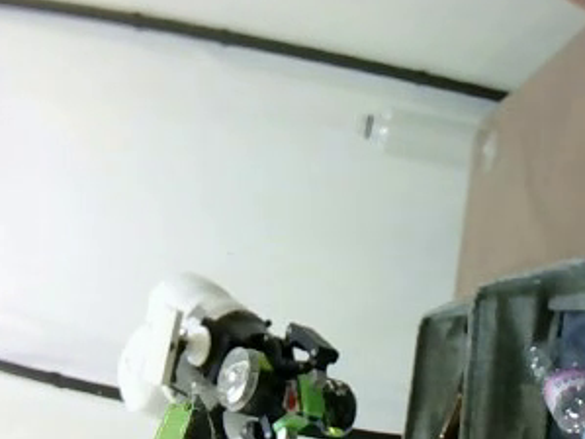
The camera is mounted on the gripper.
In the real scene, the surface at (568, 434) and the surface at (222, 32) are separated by 1.35 m, point to point.
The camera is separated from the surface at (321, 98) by 1.69 m.
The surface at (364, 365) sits 1.54 m from the camera.
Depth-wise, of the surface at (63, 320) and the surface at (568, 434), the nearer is the surface at (568, 434).
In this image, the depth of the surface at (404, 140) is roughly 1.68 m.
